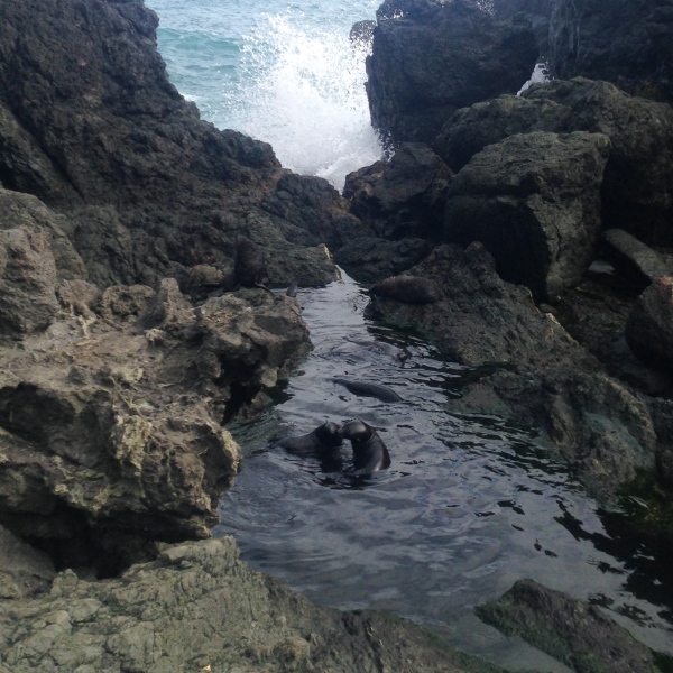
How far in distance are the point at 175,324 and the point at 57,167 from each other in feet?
30.2

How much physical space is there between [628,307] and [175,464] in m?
8.85

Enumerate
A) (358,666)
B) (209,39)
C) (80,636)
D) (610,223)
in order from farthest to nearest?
(209,39) > (610,223) > (358,666) > (80,636)

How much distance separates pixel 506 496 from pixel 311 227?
10.3 meters

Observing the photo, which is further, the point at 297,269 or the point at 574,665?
the point at 297,269

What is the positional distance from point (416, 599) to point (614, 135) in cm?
925

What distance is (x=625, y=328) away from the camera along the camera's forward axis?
378 inches

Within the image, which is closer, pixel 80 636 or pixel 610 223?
pixel 80 636

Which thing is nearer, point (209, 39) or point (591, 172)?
point (591, 172)

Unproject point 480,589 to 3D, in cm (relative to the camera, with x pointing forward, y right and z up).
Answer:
(525, 95, -166)

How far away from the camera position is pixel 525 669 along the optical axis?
14.3 feet

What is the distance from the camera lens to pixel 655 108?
1246 centimetres

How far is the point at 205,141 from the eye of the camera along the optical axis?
15.6m

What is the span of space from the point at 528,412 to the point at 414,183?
8426mm

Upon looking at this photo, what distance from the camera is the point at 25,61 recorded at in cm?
1342

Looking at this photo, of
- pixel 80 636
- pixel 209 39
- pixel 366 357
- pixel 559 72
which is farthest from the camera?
pixel 209 39

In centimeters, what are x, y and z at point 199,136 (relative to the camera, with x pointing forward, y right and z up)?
(1551, -267, 389)

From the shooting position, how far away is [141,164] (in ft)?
46.6

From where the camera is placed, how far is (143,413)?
13.9ft

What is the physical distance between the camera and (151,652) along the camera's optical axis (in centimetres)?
318

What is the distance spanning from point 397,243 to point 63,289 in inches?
385

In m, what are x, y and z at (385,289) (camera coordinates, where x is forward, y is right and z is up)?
(12.34, 0.75, 0.72)

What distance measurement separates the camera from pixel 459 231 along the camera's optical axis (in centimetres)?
1258
